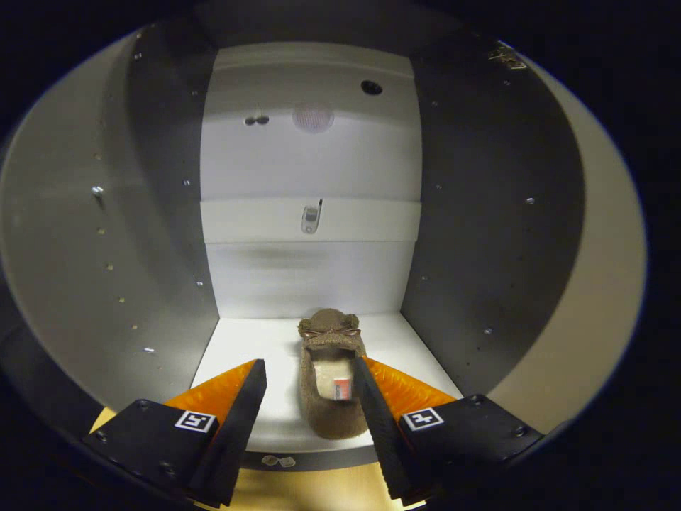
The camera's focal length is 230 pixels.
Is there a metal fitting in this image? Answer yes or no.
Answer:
Yes.
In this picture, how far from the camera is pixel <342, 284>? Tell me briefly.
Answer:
In this image, the depth of pixel <342, 284> is roughly 0.381 m.
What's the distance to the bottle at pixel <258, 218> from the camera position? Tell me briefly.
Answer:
I can't tell, because I don't see any bottle.
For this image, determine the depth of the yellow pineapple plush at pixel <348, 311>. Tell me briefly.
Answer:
There isn't a yellow pineapple plush in this view.
